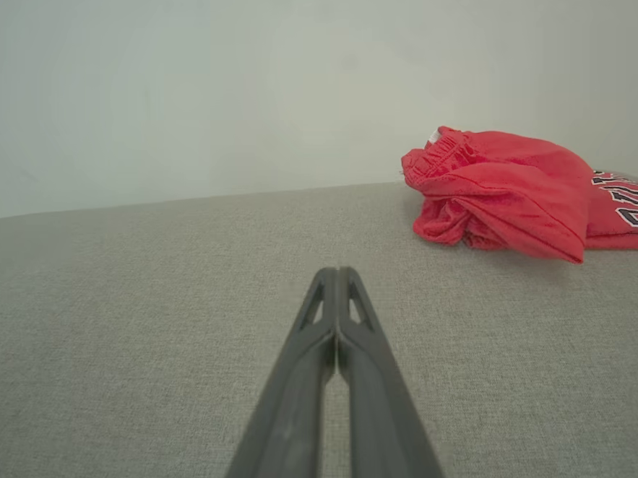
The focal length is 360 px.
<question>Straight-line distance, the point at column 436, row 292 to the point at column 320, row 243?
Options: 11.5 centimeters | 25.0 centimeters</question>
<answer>11.5 centimeters</answer>
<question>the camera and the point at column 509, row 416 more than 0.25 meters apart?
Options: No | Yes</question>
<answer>No</answer>
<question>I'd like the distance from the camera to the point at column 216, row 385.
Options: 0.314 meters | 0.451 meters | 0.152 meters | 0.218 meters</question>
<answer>0.218 meters</answer>
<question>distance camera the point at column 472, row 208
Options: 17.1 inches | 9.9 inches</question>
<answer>9.9 inches</answer>
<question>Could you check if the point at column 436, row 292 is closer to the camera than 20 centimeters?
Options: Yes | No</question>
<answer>No</answer>
